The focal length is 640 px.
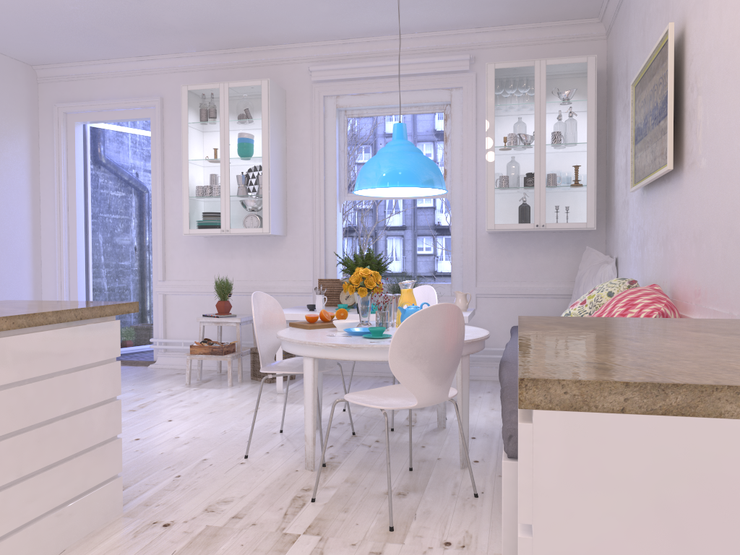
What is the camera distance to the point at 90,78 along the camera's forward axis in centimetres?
622

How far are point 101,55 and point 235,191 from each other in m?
1.96

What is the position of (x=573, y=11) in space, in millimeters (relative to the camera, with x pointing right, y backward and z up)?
(1575, -4961, 2061)

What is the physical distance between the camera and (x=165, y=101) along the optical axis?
6.05m

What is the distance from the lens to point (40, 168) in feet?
20.9

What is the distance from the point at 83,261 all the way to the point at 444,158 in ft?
12.3

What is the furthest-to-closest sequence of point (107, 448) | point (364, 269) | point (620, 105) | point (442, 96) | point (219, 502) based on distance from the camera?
point (442, 96) → point (620, 105) → point (364, 269) → point (219, 502) → point (107, 448)

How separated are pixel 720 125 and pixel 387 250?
6.81 m

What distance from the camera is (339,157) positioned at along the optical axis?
5.82 metres

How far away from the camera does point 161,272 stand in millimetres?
6081

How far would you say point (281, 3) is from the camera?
15.7 ft

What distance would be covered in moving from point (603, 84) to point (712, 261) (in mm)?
3253

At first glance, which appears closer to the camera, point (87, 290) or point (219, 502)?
point (219, 502)

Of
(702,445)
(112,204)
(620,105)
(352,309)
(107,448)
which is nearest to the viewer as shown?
(702,445)

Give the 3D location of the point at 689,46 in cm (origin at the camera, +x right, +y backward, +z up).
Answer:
(134, -268, 96)

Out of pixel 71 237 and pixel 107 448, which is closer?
pixel 107 448

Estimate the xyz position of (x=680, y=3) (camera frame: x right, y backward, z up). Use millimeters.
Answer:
(1372, -2832, 1209)

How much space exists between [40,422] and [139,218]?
5.17 metres

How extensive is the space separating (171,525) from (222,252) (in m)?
3.75

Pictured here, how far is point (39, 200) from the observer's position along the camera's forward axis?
6.38 meters

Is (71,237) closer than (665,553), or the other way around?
(665,553)

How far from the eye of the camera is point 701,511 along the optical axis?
869mm

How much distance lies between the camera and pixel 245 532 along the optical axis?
238 cm
